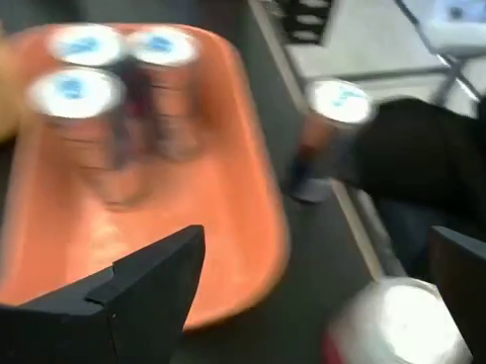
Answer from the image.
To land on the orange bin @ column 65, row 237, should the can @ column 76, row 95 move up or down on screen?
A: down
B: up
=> A
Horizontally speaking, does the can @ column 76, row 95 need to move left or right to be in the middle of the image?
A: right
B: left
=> A
